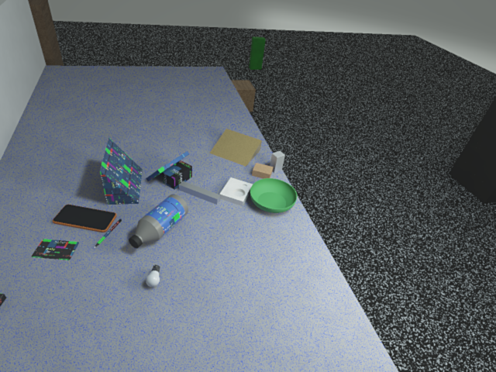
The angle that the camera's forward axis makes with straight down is 51 degrees.
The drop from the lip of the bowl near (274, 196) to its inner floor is 1.3 inches.
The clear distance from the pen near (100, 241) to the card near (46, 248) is 1.6 inches.
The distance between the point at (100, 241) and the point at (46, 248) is 4.7 inches.
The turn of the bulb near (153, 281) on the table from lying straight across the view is 88 degrees.
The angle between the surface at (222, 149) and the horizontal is 19 degrees.
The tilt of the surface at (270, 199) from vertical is 90 degrees.
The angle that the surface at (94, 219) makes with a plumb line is 90 degrees.
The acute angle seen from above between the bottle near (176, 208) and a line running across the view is 60 degrees.
